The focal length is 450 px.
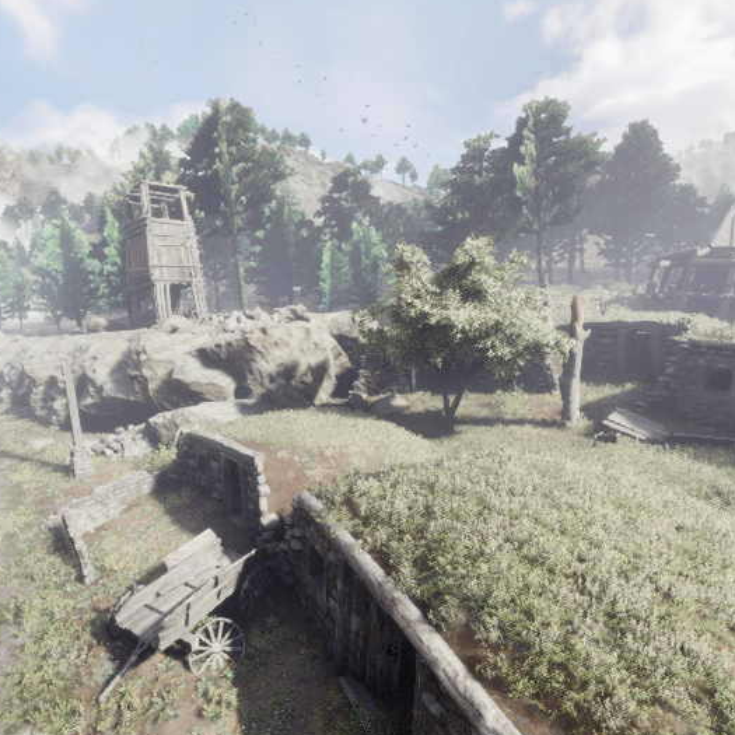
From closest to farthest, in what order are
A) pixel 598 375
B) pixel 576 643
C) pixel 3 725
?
pixel 576 643 < pixel 3 725 < pixel 598 375

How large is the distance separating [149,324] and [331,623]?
77.6ft

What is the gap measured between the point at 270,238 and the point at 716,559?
39272mm

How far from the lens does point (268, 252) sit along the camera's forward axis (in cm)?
4069

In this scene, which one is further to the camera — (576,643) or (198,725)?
(198,725)

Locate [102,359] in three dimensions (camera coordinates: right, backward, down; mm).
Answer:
(-13914, -22537, -462)

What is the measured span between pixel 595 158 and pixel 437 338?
20.1 meters

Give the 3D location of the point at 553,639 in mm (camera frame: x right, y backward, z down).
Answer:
(2308, -5840, 3400)

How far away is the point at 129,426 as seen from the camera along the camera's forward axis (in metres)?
21.2

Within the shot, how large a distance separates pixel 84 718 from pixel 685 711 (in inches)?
369

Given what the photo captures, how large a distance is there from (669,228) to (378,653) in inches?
2572

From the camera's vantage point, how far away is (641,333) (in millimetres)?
26118

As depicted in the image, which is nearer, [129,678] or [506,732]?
[506,732]

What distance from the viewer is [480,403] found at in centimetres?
2046

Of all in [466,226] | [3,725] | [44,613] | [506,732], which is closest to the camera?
[506,732]

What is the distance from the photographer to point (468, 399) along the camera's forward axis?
21.1 meters

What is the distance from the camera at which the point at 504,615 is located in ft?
20.2

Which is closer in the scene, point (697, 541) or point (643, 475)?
point (697, 541)

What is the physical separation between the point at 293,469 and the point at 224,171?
25955 mm

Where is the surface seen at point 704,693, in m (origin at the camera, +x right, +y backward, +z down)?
(3.56, -5.07, 3.46)

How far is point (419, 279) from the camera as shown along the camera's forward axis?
1581 centimetres

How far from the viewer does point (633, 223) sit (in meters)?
48.2

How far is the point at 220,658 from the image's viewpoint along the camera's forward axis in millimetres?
9083
